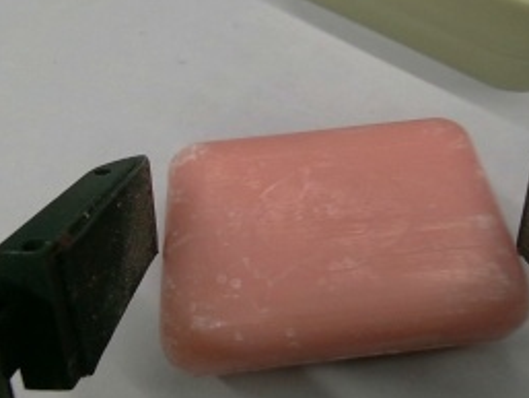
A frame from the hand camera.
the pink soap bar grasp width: 1.8 inches.
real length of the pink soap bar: 2.6 inches.
